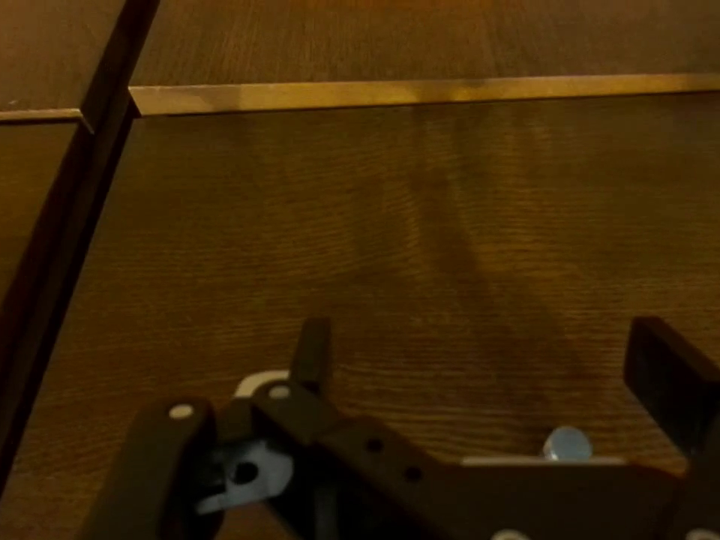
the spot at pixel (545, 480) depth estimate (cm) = 9
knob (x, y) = (568, 444)
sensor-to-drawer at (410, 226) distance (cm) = 22
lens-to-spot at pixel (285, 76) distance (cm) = 26
